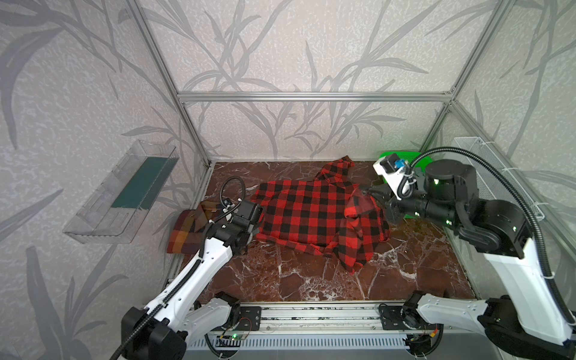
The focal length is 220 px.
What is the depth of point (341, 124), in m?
1.12
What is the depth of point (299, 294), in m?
0.81
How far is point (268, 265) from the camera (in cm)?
87.8
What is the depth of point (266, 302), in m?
0.80
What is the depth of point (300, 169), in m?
1.21
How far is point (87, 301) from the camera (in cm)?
59.4
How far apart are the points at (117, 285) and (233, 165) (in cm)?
71.4
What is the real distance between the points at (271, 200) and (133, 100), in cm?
63.4
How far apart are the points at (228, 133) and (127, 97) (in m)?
0.46
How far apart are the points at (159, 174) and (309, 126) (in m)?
0.69
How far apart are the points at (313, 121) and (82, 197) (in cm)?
88.9
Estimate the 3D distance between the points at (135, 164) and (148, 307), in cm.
54.5
